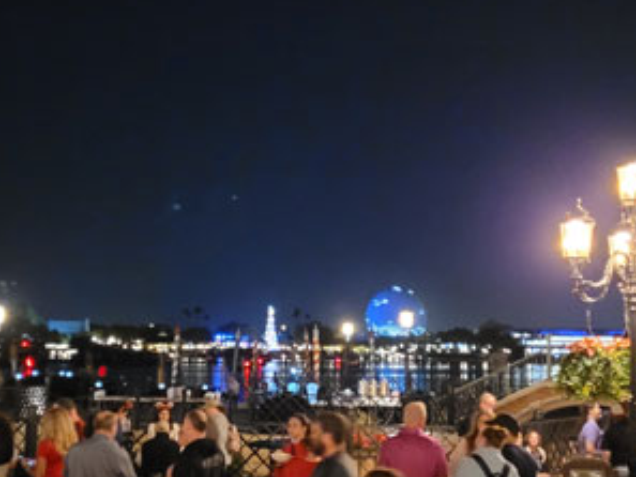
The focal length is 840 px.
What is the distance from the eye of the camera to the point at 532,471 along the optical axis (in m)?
7.39

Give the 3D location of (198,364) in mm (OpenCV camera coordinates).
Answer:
(-3121, 3310, 21419)

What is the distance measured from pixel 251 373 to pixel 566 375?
768 cm

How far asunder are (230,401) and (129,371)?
23.7 metres

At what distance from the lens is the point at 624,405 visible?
494 inches

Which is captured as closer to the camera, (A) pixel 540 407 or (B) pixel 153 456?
(B) pixel 153 456

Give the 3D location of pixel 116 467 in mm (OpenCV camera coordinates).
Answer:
(-1651, 1886, 6681)

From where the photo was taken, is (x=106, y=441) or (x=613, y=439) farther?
(x=613, y=439)

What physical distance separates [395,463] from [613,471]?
424cm

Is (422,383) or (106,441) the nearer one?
(106,441)

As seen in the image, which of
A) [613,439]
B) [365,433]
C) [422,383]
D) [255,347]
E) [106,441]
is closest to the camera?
[106,441]

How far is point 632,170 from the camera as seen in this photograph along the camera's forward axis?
448 inches

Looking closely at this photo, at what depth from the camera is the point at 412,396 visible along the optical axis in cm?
1842

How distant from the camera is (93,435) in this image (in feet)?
22.6

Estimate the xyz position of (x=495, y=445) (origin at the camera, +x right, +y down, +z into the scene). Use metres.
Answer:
(1.36, 1.61, 6.43)

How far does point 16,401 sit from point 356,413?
24.7 ft

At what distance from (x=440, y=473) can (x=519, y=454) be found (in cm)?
79

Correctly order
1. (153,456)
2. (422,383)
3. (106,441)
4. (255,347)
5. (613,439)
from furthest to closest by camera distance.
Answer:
(422,383), (255,347), (613,439), (153,456), (106,441)

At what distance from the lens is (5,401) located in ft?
60.8

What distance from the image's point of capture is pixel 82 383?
26109 millimetres

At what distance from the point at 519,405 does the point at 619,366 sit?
8.97 m

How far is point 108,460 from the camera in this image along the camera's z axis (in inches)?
262

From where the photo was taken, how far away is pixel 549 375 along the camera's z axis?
898 inches
